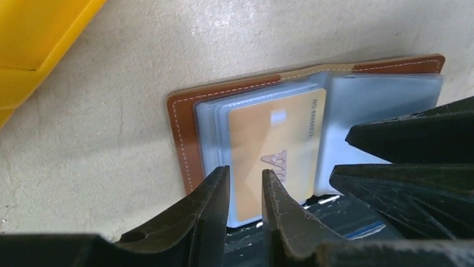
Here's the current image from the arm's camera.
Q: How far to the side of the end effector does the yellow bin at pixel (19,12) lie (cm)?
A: left: 4.9
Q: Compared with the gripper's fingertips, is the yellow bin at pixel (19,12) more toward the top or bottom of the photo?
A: top
